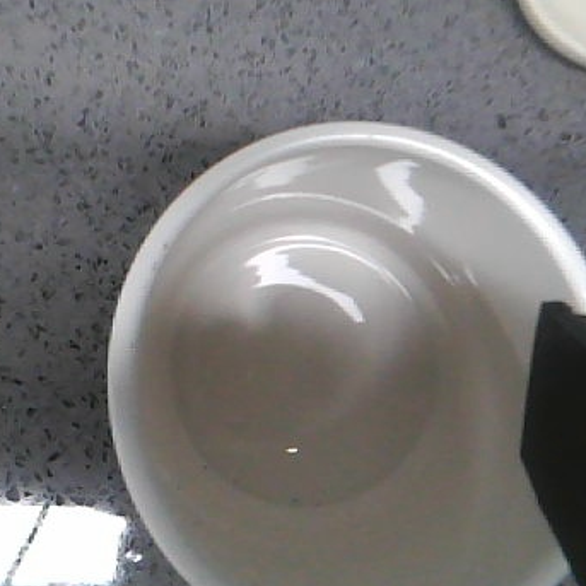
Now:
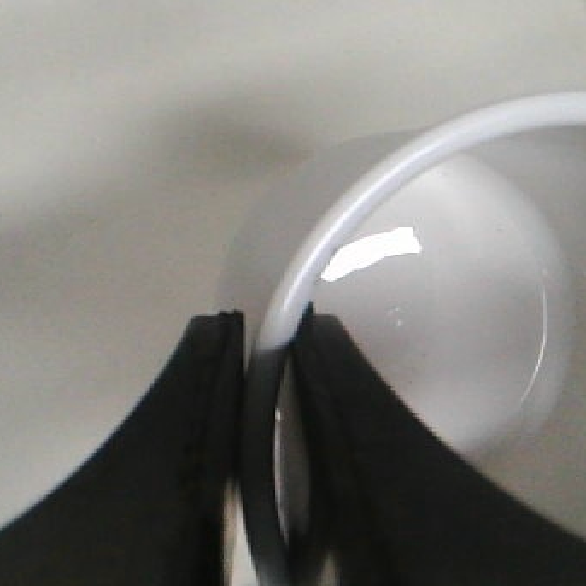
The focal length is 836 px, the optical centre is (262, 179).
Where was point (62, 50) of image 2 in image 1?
out of view
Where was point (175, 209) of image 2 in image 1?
out of view
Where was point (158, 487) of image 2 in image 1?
on the gripper
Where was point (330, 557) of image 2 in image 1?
on the gripper
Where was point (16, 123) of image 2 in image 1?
out of view
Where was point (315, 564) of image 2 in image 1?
on the gripper
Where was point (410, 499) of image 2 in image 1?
on the gripper
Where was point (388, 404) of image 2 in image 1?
on the gripper
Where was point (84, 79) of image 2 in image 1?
out of view
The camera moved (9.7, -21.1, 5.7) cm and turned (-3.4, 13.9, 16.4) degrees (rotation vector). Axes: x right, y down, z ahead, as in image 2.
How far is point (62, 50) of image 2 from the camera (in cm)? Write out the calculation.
Match in image 1: out of view, so can't triangulate
Depth ≈ 26.4 cm
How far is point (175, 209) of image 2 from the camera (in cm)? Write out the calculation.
Match in image 1: out of view, so can't triangulate
Depth ≈ 26.3 cm
